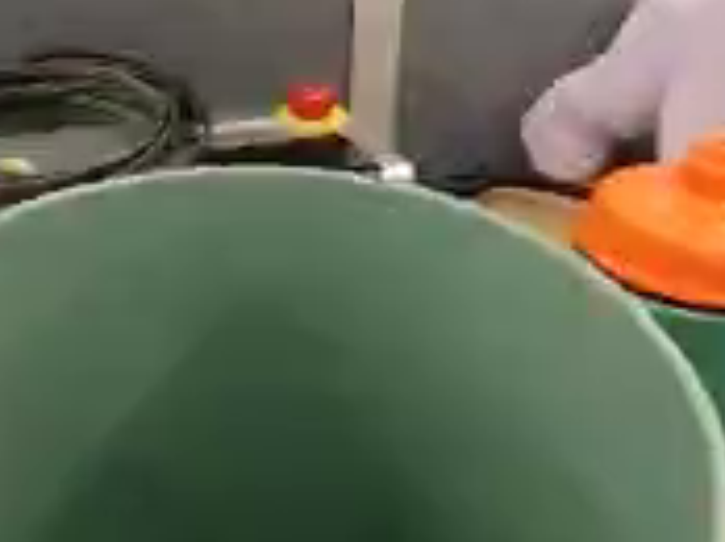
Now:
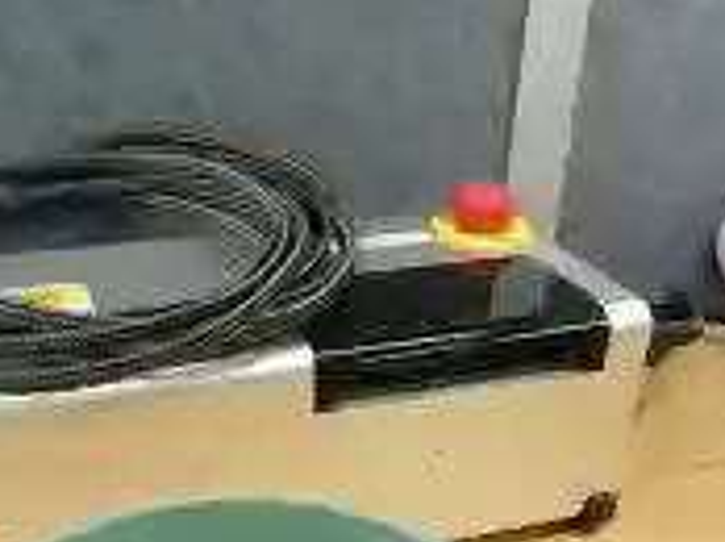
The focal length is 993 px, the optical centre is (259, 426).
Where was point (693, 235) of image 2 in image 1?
[505, 121]
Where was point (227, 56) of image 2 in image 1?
out of view
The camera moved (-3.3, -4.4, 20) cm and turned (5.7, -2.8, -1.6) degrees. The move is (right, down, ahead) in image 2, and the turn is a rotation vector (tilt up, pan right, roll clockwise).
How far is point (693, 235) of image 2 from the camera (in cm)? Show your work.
Match in image 1: (505, 121)
Lens distortion: small
Without the rotation = (505, 121) rotated by (-5.7, 2.8, 1.6) degrees = (557, 230)
Shift in x = 557 - 693 = -136 px
Pixels from centre = 557 - 259 = 298 px
Depth = (focal length * move right - pixels from centre * move ahead) / shift = (993 * (-3.3) - 298 * 20) / (-136) = (-3276.9 - 5960) / (-136) = -9236.9 / (-136) = 67.9 cm
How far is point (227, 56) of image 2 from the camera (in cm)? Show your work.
Match in image 1: out of view, so can't triangulate
Depth by eye ~ 51.4 cm
